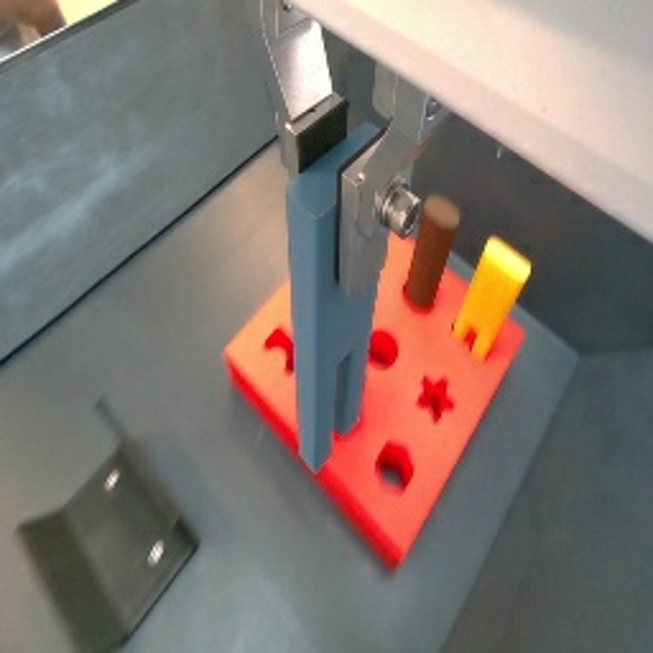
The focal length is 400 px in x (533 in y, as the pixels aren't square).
In terms of depth, which comes first from the camera: the point at (x=235, y=465) or the point at (x=44, y=44)? Return JSON.
=> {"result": "point at (x=235, y=465)"}
Looking at this photo, is the point at (x=235, y=179) or the point at (x=442, y=167) farther from where the picture was taken? Return JSON.
=> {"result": "point at (x=235, y=179)"}
What distance separates the point at (x=373, y=501) from the camera in metres? Return JSON.
=> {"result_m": 0.354}
Has the point at (x=633, y=483) got more than 0.77 m of space between it and the camera? Return JSON.
=> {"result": false}
Need depth of the point at (x=243, y=21) from the camera. In metres, please. Return JSON.
=> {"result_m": 0.612}
